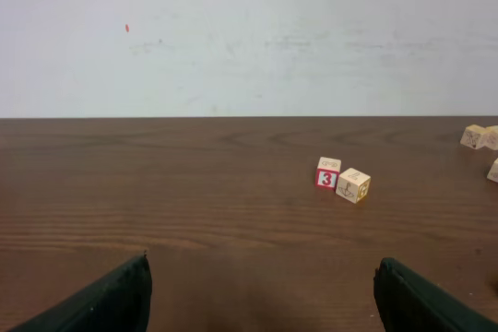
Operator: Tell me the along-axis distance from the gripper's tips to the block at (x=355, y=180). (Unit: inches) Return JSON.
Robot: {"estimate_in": 10.1}
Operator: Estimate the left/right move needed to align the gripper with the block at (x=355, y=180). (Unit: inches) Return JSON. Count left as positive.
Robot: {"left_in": -4.5}
